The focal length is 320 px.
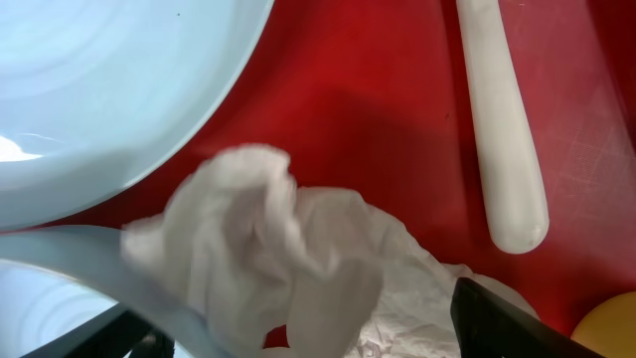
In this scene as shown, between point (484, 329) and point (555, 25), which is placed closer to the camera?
point (484, 329)

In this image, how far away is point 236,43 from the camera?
96 millimetres

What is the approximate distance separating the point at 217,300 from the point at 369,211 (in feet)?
0.197

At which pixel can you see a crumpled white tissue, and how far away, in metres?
(267,249), 0.111 metres

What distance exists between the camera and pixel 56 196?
99 mm

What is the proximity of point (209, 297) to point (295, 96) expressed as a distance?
72mm

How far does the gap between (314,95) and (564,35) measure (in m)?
0.087

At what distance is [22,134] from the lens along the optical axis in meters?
0.099

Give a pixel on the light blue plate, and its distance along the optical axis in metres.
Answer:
(100, 79), 0.098 metres

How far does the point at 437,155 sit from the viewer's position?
0.371 feet

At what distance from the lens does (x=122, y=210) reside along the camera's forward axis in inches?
4.26

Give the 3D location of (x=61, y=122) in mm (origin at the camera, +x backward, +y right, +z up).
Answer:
(-99, -80, 18)

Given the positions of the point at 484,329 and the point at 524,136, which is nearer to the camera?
the point at 484,329

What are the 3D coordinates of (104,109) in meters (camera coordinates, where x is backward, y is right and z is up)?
(-0.099, -0.066, 0.022)

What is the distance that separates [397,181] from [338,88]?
3.8 cm

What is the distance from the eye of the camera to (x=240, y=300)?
4.32 inches

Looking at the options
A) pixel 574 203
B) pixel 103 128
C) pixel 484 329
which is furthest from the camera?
pixel 574 203

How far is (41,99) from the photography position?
0.321 ft

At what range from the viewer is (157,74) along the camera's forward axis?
0.321 ft
